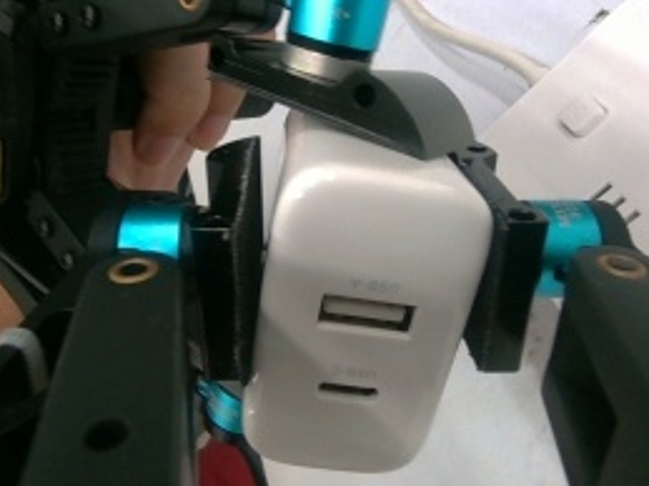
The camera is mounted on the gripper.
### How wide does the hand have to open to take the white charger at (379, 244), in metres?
0.03 metres.

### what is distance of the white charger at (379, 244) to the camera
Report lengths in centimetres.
8 centimetres.

